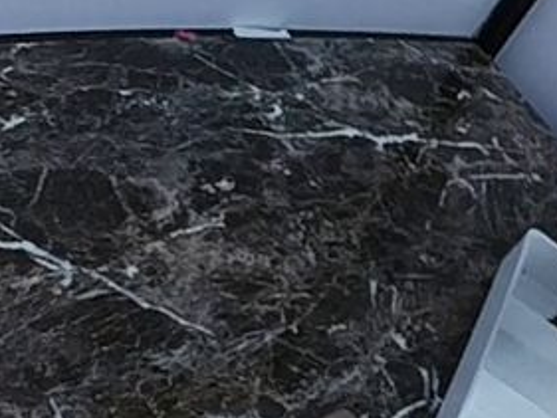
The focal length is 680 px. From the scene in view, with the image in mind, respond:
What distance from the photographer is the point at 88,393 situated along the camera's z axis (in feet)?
1.140

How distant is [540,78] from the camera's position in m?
0.837

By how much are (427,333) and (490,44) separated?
0.545 meters

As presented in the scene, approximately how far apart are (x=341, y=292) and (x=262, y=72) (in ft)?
0.758

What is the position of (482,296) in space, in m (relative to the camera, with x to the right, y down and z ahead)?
(0.158, 0.069, 0.511)

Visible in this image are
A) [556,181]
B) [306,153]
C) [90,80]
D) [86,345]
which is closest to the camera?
[86,345]

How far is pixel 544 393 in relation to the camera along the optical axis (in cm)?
45.9

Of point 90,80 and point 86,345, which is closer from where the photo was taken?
point 86,345

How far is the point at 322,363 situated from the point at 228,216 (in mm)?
122

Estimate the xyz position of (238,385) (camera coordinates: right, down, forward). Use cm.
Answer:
(-2.4, 10.1, 38.4)

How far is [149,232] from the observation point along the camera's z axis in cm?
43.5

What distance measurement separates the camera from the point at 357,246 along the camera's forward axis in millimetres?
497

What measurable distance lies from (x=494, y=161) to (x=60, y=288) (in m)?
0.443

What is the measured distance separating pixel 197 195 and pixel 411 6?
42.7 cm

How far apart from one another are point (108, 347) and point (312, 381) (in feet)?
0.408

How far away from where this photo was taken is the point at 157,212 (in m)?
0.448

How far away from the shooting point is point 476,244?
0.551 m

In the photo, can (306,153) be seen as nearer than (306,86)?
Yes

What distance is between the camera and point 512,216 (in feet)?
1.962

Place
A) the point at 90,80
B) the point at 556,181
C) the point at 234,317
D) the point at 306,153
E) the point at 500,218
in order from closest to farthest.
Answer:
the point at 234,317 → the point at 90,80 → the point at 306,153 → the point at 500,218 → the point at 556,181

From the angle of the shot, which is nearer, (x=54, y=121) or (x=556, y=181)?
(x=54, y=121)

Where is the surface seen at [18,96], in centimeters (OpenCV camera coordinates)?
(-19.1, -8.0, 46.9)

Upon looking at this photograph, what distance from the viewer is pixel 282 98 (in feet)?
1.923
